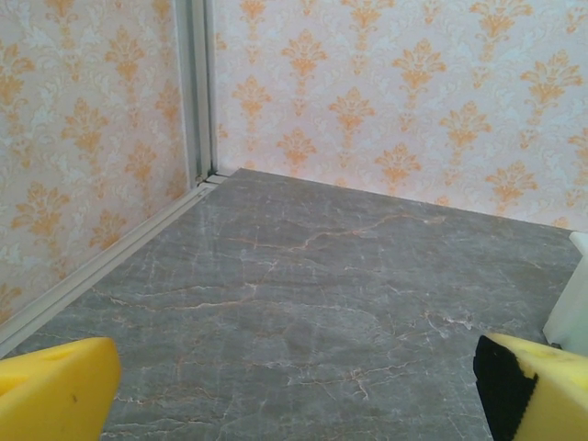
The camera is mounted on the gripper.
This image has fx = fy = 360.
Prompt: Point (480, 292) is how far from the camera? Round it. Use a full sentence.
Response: From the look of it, point (480, 292) is 32 centimetres from the camera.

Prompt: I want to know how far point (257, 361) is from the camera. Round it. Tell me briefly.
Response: In camera coordinates, point (257, 361) has a depth of 24 centimetres.

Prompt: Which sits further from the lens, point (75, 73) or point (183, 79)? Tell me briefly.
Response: For point (183, 79) versus point (75, 73), the deeper object is point (183, 79).

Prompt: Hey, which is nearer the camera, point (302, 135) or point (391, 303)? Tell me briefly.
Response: Depth-wise, of point (302, 135) and point (391, 303), the nearer is point (391, 303).

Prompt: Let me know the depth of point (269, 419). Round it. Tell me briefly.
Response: Along the camera's viewing axis, point (269, 419) is 21 centimetres out.

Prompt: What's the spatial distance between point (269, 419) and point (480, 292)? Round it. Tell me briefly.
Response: The Euclidean distance from point (269, 419) to point (480, 292) measures 22 centimetres.

